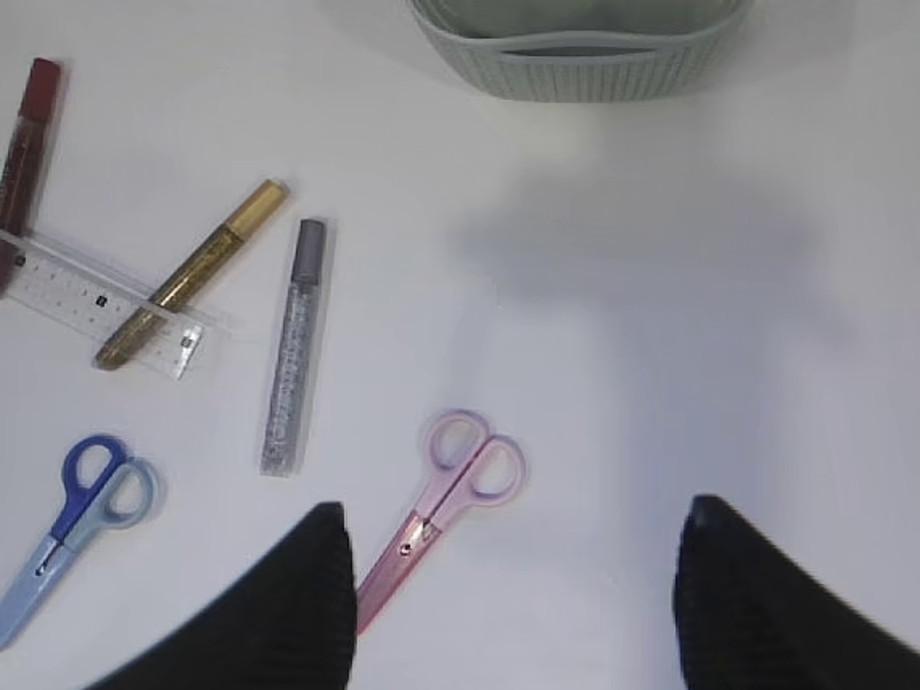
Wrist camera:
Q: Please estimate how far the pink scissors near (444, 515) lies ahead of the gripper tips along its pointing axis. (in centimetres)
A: 21.9 cm.
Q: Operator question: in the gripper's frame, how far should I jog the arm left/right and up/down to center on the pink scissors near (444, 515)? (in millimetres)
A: Left: 28 mm, then down: 157 mm.
